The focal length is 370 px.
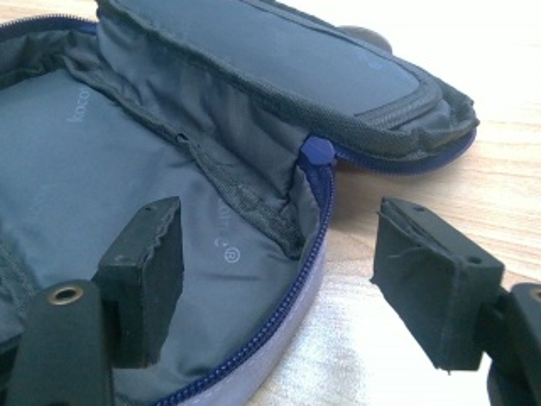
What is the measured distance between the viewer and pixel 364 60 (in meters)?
0.157

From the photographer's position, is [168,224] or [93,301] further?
[168,224]

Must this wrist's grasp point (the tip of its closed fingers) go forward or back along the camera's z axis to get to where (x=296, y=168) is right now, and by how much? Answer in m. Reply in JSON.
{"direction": "forward", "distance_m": 0.031}

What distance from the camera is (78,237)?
0.155 m

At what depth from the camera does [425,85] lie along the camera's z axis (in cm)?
14.3

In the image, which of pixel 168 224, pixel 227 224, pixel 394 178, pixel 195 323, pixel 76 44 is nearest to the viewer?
pixel 168 224

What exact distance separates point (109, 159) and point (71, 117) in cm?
3.8

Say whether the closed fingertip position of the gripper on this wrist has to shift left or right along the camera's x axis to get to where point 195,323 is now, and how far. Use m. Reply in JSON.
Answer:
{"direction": "left", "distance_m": 0.030}

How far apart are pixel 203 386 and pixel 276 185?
8.5 centimetres

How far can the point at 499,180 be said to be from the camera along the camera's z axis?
176mm

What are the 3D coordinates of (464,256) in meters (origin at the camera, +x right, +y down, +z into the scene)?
(0.037, 0.010, 0.074)

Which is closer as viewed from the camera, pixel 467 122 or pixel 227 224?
pixel 467 122

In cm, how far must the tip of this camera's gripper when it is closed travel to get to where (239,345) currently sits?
4.7

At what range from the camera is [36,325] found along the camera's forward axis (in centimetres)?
5.8

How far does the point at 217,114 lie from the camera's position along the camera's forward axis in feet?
0.544

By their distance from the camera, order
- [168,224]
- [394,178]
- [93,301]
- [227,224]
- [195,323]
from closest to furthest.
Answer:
[93,301], [168,224], [195,323], [227,224], [394,178]

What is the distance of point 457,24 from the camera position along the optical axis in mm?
241

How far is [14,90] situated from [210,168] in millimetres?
130

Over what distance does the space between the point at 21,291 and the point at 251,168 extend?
10.5 centimetres

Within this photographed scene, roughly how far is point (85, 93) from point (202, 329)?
0.484 ft

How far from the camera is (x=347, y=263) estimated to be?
155 mm

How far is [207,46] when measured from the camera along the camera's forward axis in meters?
0.161

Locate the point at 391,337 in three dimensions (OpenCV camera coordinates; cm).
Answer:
(4.5, 5.0, 13.9)

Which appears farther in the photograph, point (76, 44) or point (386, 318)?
point (76, 44)

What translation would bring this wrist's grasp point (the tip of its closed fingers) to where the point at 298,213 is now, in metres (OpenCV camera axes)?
(0.009, -0.004, 0.037)

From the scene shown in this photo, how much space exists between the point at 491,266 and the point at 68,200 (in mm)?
165

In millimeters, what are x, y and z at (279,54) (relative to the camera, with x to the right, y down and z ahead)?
(4, -63, 157)
